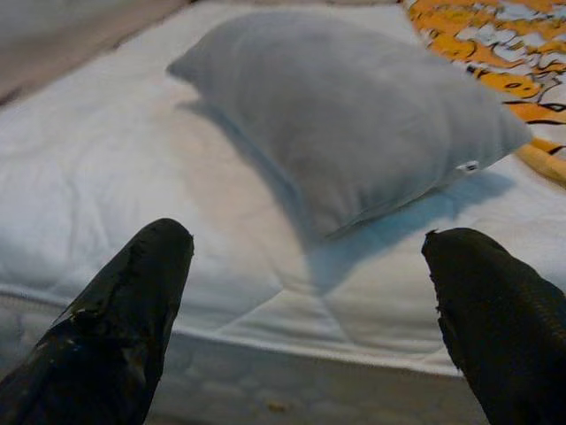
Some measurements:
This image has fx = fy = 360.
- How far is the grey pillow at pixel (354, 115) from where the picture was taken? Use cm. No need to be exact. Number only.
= 29
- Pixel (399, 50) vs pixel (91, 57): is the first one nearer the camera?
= Yes
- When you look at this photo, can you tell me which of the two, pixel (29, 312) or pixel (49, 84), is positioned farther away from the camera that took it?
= pixel (49, 84)
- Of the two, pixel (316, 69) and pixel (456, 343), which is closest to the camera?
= pixel (456, 343)
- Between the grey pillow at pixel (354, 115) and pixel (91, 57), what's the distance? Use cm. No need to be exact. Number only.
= 70
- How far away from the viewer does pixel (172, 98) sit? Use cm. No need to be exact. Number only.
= 59
